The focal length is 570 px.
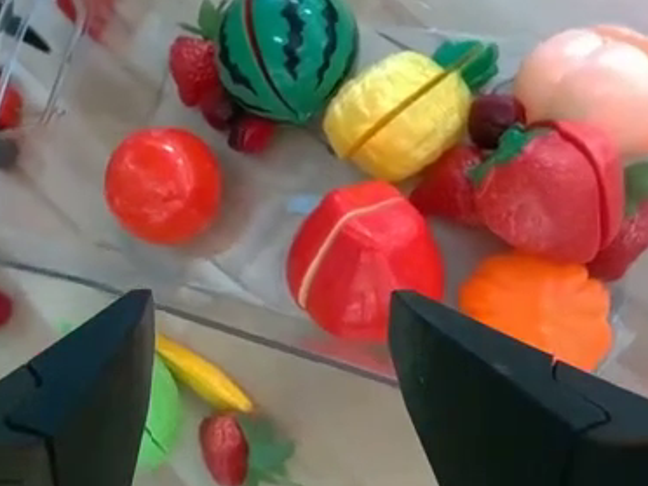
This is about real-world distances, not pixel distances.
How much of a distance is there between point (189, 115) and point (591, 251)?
193 mm

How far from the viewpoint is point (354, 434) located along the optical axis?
0.826ft

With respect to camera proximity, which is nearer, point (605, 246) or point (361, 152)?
point (605, 246)

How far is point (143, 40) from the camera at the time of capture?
30.4 cm

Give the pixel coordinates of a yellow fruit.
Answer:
[396, 105]

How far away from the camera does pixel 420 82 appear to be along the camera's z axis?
230mm

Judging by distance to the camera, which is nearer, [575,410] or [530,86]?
[575,410]

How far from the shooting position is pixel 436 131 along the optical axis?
0.761ft

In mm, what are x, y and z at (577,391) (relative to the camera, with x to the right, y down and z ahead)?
(30, 18, 75)

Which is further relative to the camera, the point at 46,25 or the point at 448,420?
the point at 46,25

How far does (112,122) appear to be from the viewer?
0.298 m

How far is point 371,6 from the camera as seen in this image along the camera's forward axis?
28.7 centimetres

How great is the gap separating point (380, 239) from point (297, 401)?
0.093 metres

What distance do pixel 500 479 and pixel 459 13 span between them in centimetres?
24.7

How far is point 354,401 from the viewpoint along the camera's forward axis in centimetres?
25.4

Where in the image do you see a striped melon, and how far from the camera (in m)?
(284, 49), 0.234 m

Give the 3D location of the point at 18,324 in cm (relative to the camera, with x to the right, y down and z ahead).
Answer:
(-16.3, 4.4, 28.4)

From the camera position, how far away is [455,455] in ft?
0.302

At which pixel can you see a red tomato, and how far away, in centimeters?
(162,183), 24.0 centimeters

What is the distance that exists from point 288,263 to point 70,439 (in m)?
0.174
